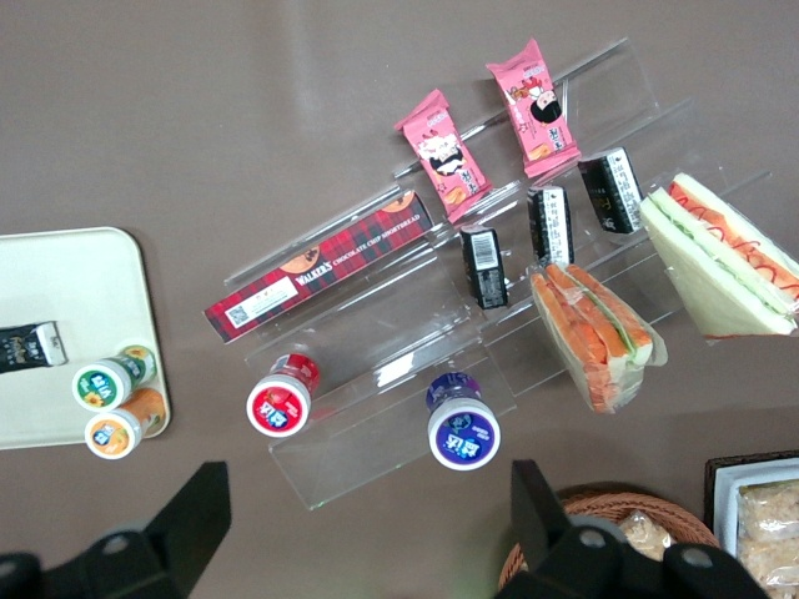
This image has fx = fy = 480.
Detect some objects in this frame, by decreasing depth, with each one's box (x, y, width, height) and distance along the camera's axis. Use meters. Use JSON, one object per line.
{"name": "white tray", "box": [713, 458, 86, 99], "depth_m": 0.609}
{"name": "clear plastic food package", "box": [737, 480, 62, 119], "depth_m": 0.602}
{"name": "brown wicker basket", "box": [499, 492, 220, 97], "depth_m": 0.600}
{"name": "clear plastic display stand", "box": [226, 40, 502, 469], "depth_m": 0.587}
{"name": "white tray", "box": [0, 227, 171, 222], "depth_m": 0.570}
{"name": "black wrapped snack", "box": [0, 321, 66, 52], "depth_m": 0.556}
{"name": "pink snack packet", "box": [486, 40, 95, 138], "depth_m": 0.486}
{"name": "pink snack packet", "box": [395, 90, 97, 133], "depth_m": 0.480}
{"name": "red plaid cookie box", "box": [205, 191, 227, 152], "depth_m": 0.454}
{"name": "black wrapped snack", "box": [461, 226, 47, 83], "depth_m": 0.428}
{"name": "black wrapped snack", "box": [528, 186, 46, 81], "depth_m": 0.422}
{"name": "black wrapped snack", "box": [578, 147, 64, 86], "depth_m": 0.417}
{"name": "wrapped sandwich", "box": [640, 173, 159, 165], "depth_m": 0.353}
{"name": "wrapped sandwich", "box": [532, 265, 135, 148], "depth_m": 0.345}

